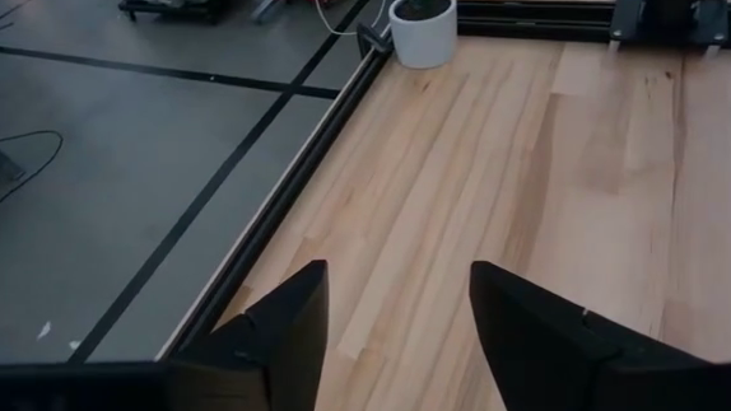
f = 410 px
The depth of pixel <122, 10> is 3.04 metres.
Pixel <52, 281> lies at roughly 1.63 metres from the camera.
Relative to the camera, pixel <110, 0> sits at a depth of 3.43 metres.
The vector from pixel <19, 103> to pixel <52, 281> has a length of 1.68 metres.
